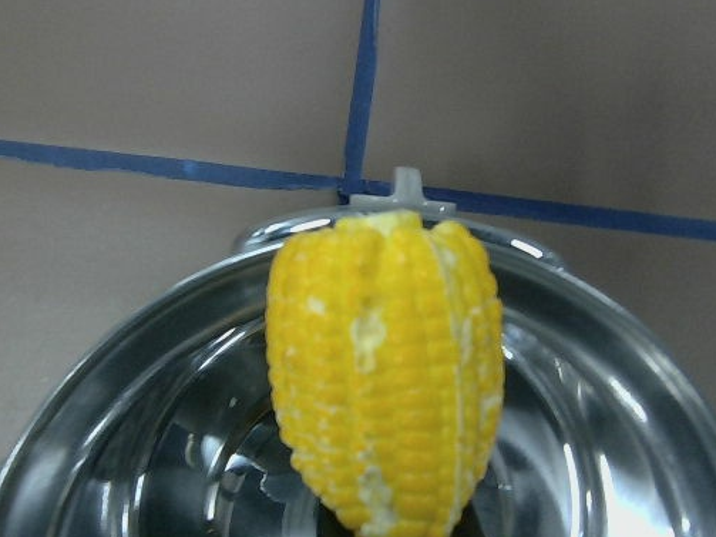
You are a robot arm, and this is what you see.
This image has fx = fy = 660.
Query: I'd like to know the distance between the spot at pixel (416,127) and the corn near (385,402). [m] Tell me briefly.
Result: Close to 0.225 meters.
Query: What's the distance from my viewpoint to the spot at pixel (312,385) (m)? Tell me briefly.
Result: About 0.121 meters.
Query: how far away is the spot at pixel (597,312) from the spot at pixel (312,385)
[m] Tell me briefly.
Result: I get 0.109 meters.
Query: Is the spot at pixel (587,325) more in the foreground than the corn near (385,402)? Write 1 for yes and 0 for no.
Result: 0
Query: From this vantage point, how far off is the spot at pixel (352,373) (m)? Tell me briefly.
Result: Depth: 0.119 meters.
Query: What depth would a depth sensor at the camera report for the spot at pixel (659,365) (m)? Tell me briefly.
Result: 0.196 meters, roughly.
Query: What's the distance to the spot at pixel (597,312) from the camera position (m)? Tell me briefly.
Result: Close to 0.196 meters.
